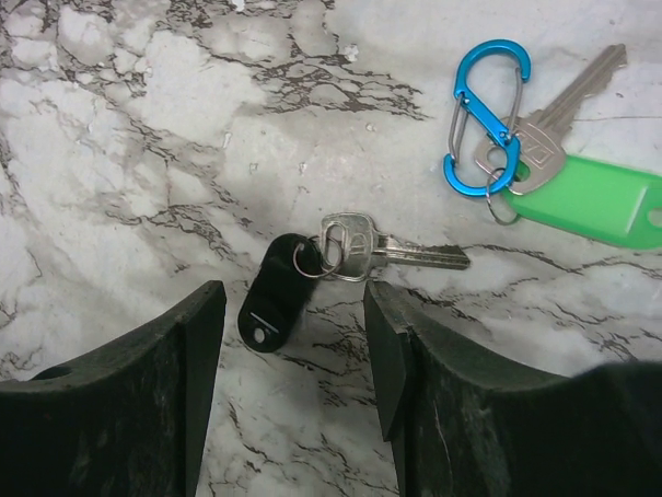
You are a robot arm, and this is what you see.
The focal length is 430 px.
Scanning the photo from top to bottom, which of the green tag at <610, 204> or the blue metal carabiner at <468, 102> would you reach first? the blue metal carabiner
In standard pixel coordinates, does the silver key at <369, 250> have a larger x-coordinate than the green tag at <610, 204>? no
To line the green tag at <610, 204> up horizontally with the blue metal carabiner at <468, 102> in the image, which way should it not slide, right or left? right
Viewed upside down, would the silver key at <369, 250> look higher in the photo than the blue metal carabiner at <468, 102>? yes
